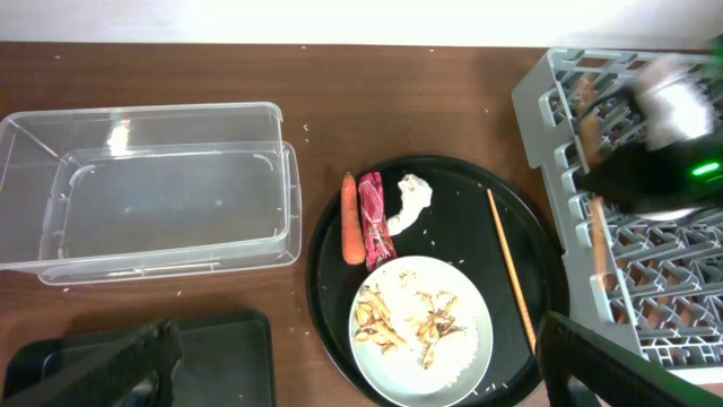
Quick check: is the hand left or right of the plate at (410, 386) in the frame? left
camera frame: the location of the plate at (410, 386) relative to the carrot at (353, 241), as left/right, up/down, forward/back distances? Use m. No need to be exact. right: 0.07, down: 0.18, back: 0.04
